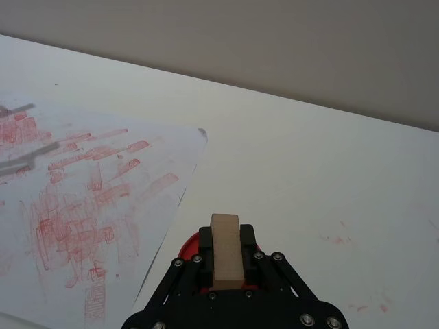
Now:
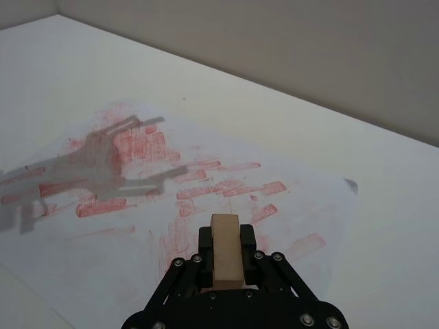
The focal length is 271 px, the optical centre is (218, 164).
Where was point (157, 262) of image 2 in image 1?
[28, 222]
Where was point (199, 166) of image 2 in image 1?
[71, 140]
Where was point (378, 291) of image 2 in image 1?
[217, 203]
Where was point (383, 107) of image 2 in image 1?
[228, 68]
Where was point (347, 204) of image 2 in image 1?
[199, 147]
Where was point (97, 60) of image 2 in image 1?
out of view
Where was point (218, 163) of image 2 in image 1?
[89, 135]
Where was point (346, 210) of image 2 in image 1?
[198, 152]
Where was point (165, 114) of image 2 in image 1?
[35, 101]
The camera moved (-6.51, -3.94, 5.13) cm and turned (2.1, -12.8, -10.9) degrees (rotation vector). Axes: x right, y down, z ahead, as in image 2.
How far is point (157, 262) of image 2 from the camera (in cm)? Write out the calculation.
Same point in image 1: (28, 222)
Lens distortion: small
With the camera's turn undone = (28, 222) rotated by (-2.1, 12.8, 10.9) degrees = (99, 197)
Shift in y = 197 − 262 = -65 px
Pixels from centre = 197 − 164 = 33 px
Depth = (focal length × move down − pixels from centre × move ahead) ÷ shift = (271 × (-3.94) − 33 × 5.13) ÷ (-65) = (-1067.74 − 169.29) ÷ (-65) = -1237.03 ÷ (-65) = 19.0 cm
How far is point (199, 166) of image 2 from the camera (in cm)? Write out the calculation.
Same point in image 1: (71, 140)
Lens distortion: small
With the camera's turn undone = (71, 140) rotated by (-2.1, 12.8, 10.9) degrees = (147, 132)
Shift in x = 147 − 199 = -52 px
Pixels from centre = 147 − 218 = -71 px
Depth = (focal length × move right − pixels from centre × move ahead) ÷ shift = (271 × (-6.51) − (-71) × 5.13) ÷ (-52) = (-1764.21 − (-364.23)) ÷ (-52) = -1399.98 ÷ (-52) = 26.9 cm
